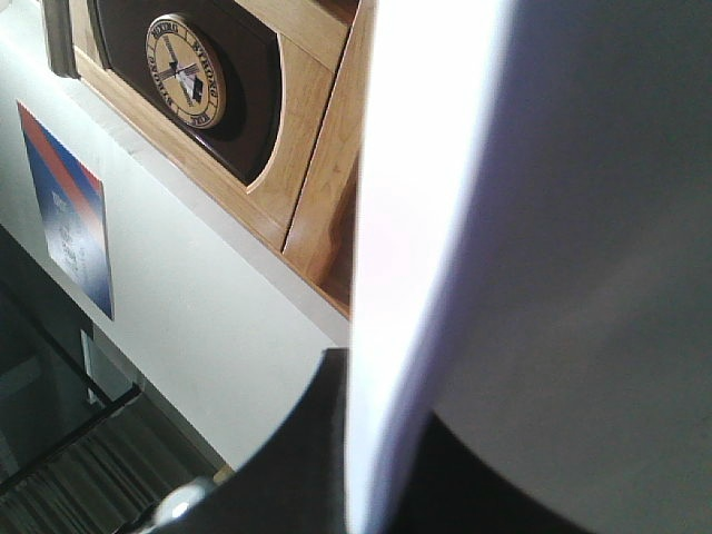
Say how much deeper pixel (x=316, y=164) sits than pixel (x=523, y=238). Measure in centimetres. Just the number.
43.8

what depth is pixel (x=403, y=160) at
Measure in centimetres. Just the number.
9.2

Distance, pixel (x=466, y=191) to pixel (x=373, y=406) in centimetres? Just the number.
3.8

